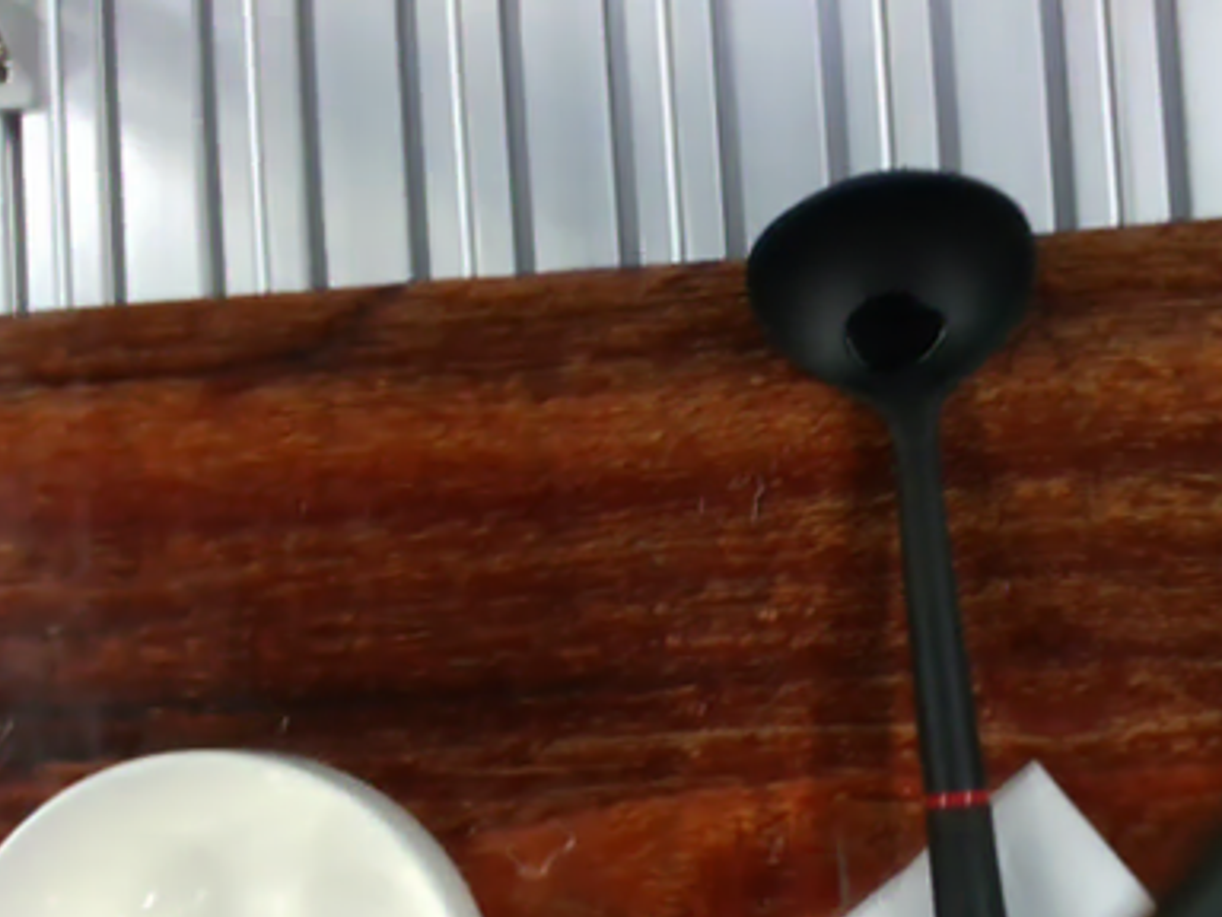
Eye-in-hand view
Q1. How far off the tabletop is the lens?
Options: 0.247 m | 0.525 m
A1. 0.525 m

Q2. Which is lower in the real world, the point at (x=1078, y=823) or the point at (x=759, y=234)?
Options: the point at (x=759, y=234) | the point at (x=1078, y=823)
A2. the point at (x=759, y=234)

